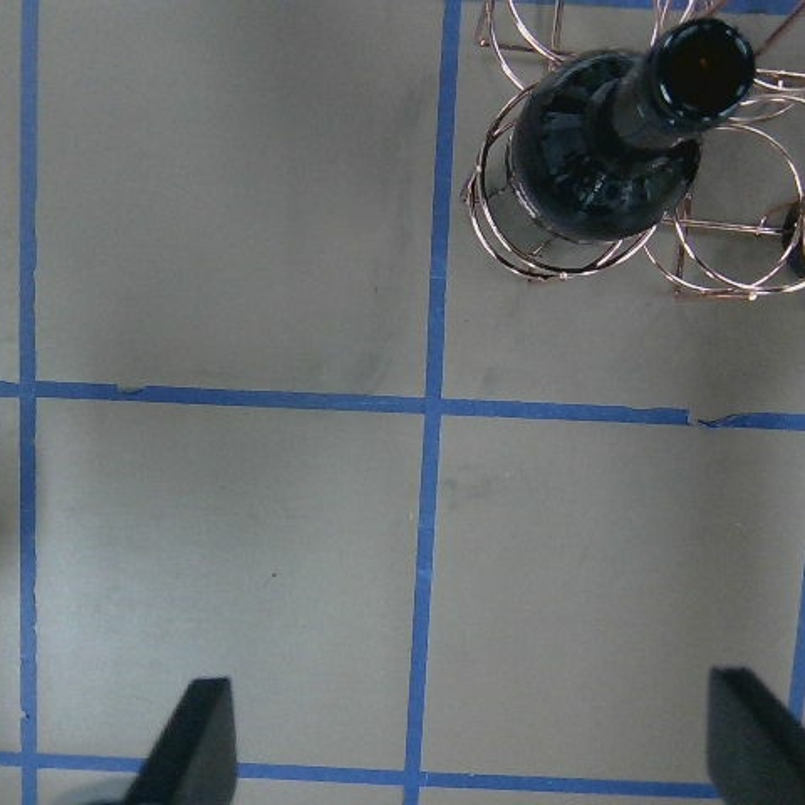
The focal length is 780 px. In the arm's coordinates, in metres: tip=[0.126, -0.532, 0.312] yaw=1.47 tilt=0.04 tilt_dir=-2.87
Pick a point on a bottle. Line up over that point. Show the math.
Bottle: pixel (602, 146)
Spot straight below the gripper: (437, 471)
Offset right in the picture ~ 0.055 m
Offset up in the picture ~ 0.140 m
Picture right, in the arm's axes = (cos(yaw), sin(yaw)) = (cos(1.47), sin(1.47)) = (0.101, 0.995)
Picture up, in the arm's axes = (-sin(yaw), cos(yaw)) = (-0.995, 0.101)
Move = offset right * picture right + offset up * picture up = 0.055 * (0.101, 0.995) + 0.140 * (-0.995, 0.101) = (-0.134, 0.069) m
Goal = tip + move = (0.126, -0.532) + (-0.134, 0.069) = (-0.008, -0.463) m
Distance to move = sqrt((-0.134)**2 + 0.069**2) = 0.151 m
Lined up before the move (within 0.02 m)? 0.151 >= 0.02, so no
